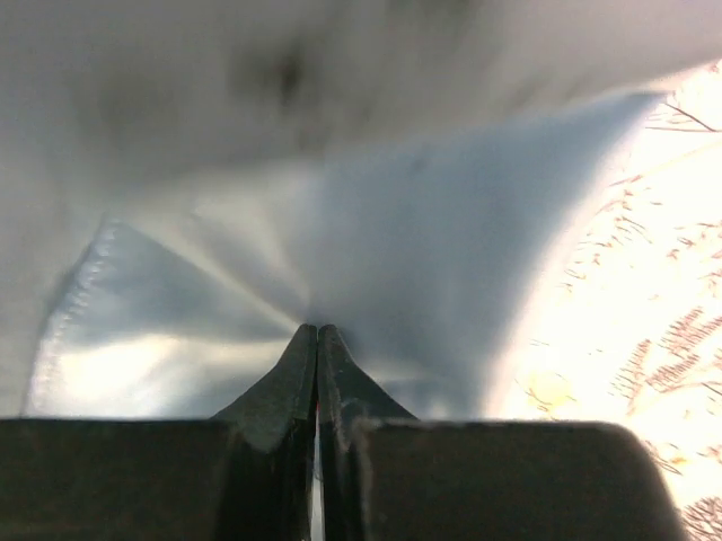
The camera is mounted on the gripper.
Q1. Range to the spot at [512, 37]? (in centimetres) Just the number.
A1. 13.9

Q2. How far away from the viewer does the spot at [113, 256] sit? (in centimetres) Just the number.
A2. 15.4

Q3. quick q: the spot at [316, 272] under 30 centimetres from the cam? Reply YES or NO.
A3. YES

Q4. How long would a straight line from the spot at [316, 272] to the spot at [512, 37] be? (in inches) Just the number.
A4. 3.4

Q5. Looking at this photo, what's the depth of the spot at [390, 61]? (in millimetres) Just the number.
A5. 142

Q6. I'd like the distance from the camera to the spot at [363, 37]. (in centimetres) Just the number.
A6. 14.1

